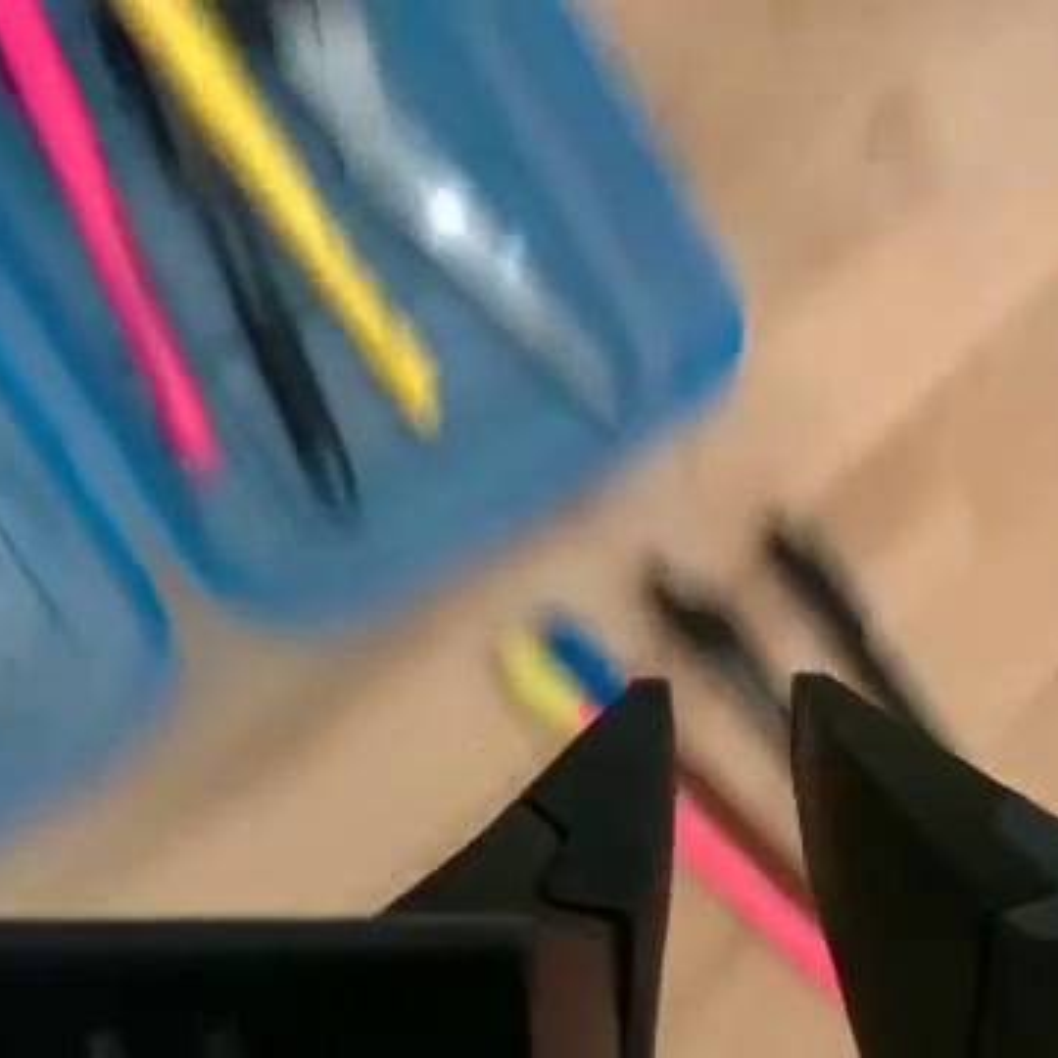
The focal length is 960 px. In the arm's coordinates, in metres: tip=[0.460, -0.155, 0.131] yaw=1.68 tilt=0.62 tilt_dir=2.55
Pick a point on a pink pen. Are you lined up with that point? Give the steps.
Pink pen: pixel (98, 239)
Where the gripper would land, going straight down: (446, 678)
Offset right in the image ≈ -0.079 m
Offset up in the image ≈ 0.094 m
Image right, in the arm's axes = (cos(yaw), sin(yaw)) = (cos(1.68), sin(1.68)) = (-0.109, 0.994)
Image up, in the arm's axes = (-sin(yaw), cos(yaw)) = (-0.994, -0.109)
Move = offset right × image right + offset up × image up = -0.079 × (-0.109, 0.994) + 0.094 × (-0.994, -0.109) = (-0.085, -0.089) m
Goal = tip + move = (0.460, -0.155) + (-0.085, -0.089) = (0.375, -0.244) m
Distance to move = √((-0.085)² + (-0.089)²) = 0.123 m
Lined up (within 0.02 m)? 0.123 ≥ 0.02, so no
